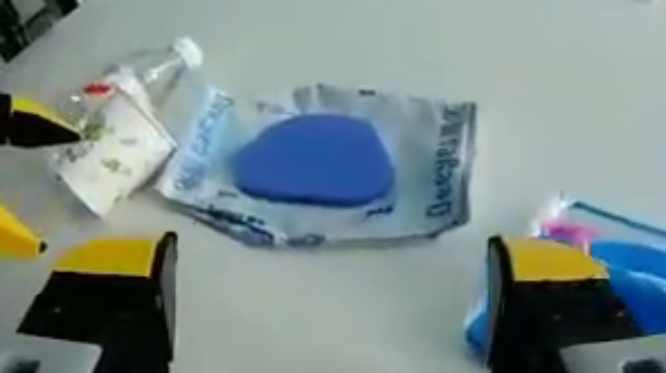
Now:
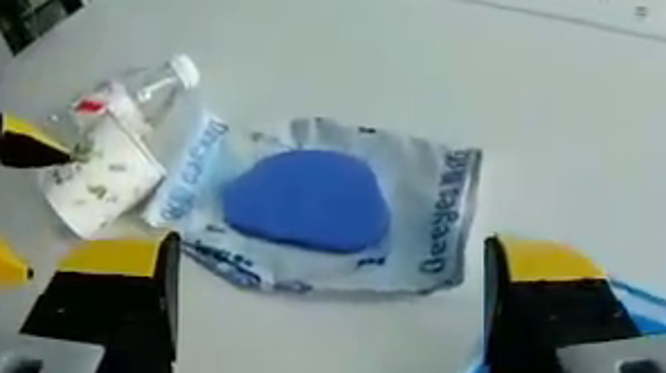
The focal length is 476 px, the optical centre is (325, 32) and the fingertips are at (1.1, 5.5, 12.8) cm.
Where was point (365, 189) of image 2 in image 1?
[369, 147]
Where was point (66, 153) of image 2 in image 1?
[76, 133]
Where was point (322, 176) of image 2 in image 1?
[327, 137]
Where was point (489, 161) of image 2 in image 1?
[484, 111]
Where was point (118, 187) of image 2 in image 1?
[130, 161]
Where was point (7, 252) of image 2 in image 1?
[20, 226]
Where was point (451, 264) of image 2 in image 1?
[456, 206]
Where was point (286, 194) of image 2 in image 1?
[294, 157]
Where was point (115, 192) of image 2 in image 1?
[128, 165]
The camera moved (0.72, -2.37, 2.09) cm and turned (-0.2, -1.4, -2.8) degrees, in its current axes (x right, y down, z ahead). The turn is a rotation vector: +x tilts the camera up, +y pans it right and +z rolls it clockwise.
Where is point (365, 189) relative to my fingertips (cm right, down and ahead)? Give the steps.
Match in image 1: (369, 147)
Lens distortion: too large to triangulate
Depth ≈ 28.7 cm
Right of the camera ≈ 2.5 cm
Down from the camera ≈ 9.9 cm
Offset = (right, down, depth) − fingertips = (2.5, 9.9, 28.7) − (1.1, 5.5, 12.8) = (1.4, 4.4, 15.9) cm
Between the fingers? no
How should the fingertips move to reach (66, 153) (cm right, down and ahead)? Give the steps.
Match in image 1: (76, 133)
Lens distortion: too large to triangulate
Depth ≈ 24.9 cm
Right of the camera ≈ -15.6 cm
Down from the camera ≈ 7.3 cm
Offset = (right, down, depth) − fingertips = (-15.6, 7.3, 24.9) − (1.1, 5.5, 12.8) = (-16.7, 1.8, 12.1) cm
Between the fingers? no
